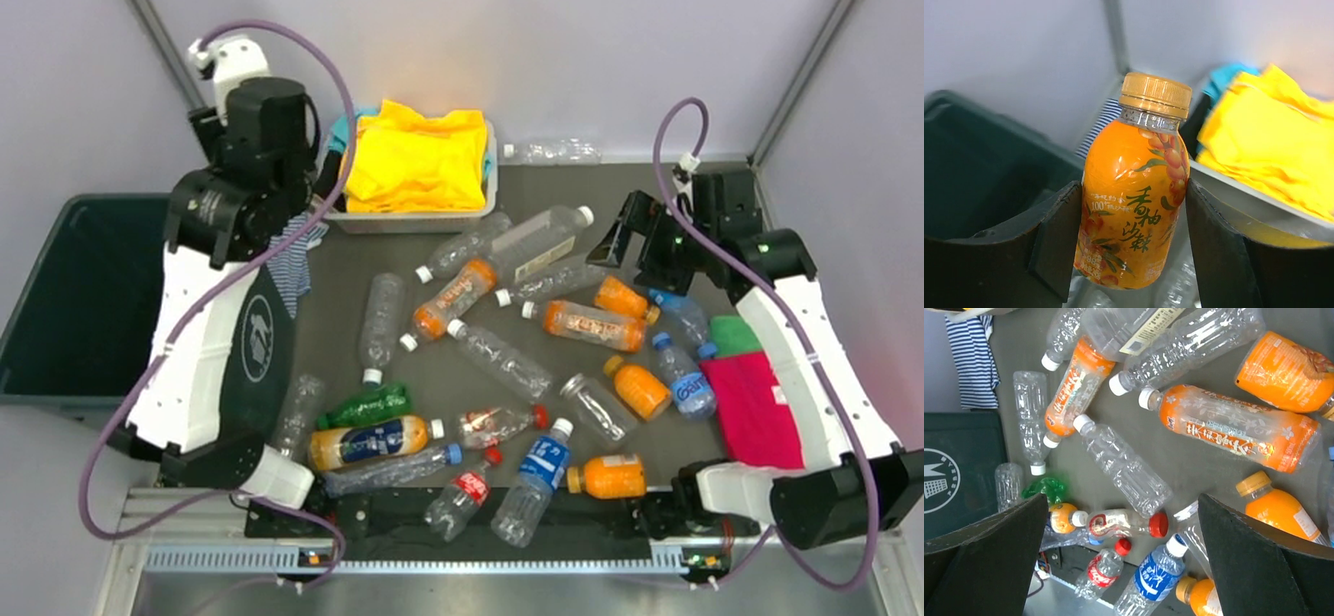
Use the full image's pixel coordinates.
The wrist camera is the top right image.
Q: What distance lies between the dark green bin at column 975, row 173 and the tips of the gripper in centimeters?
A: 38.4cm.
Q: Could you estimate how far the small orange bottle at column 1132, row 180 is from the camera in centimeters?
A: 11.7cm.
